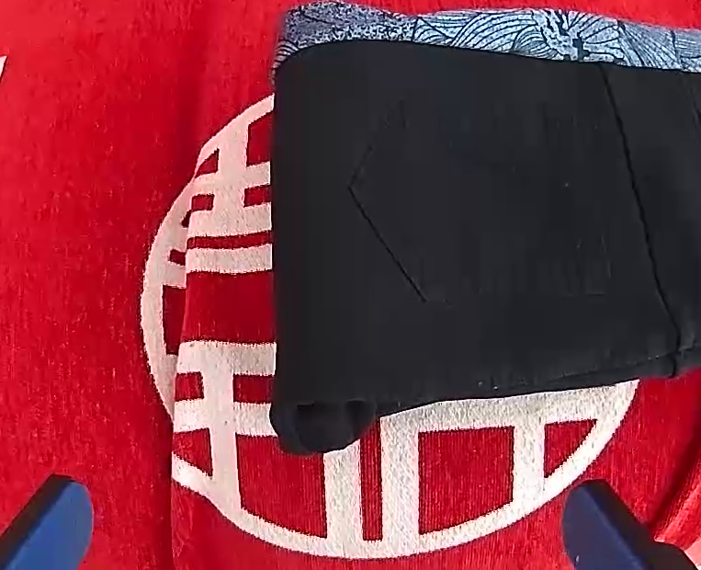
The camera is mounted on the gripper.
nearest to cam (the point at (232, 193)|the point at (567, 462)) ... point at (567, 462)
depth at the point at (40, 167) (centimetres) ... 32
nearer the camera, the point at (630, 89) or the point at (184, 85) ... point at (630, 89)
the point at (363, 276) distance from viewpoint (centimetres) ... 22
depth to the point at (111, 264) (centimetres) ... 31
distance the point at (232, 193) to the point at (567, 462) (centimetres) ... 24
